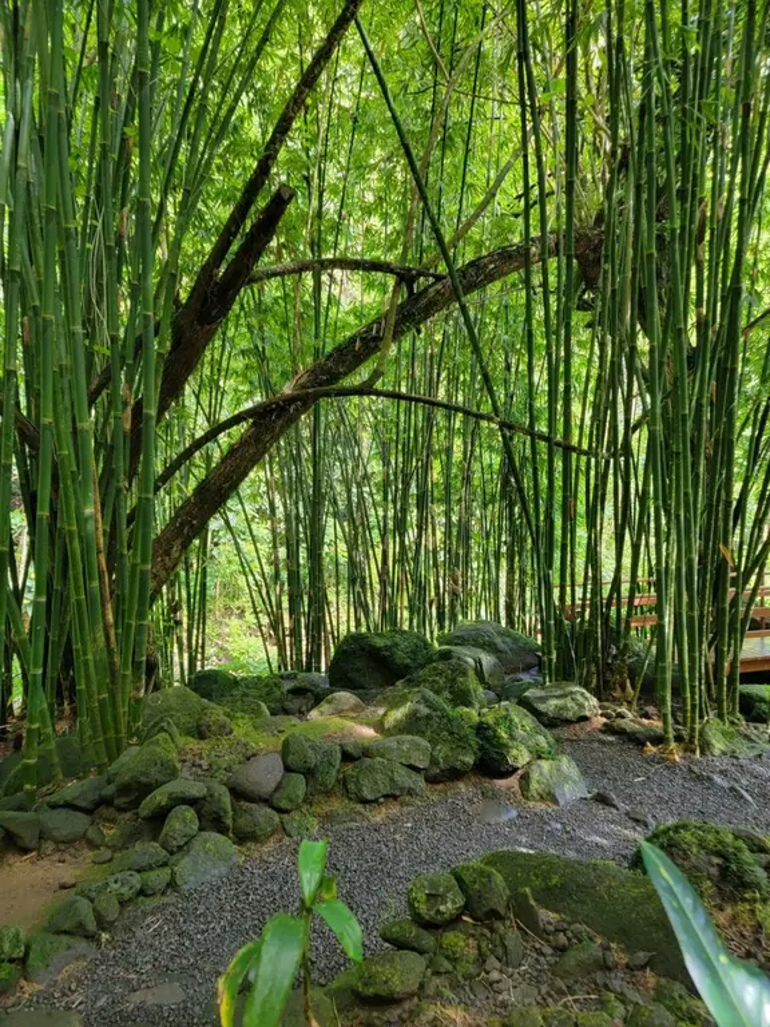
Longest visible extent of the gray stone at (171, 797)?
1.0 ft
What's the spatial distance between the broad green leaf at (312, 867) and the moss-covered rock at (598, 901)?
3.9 ft
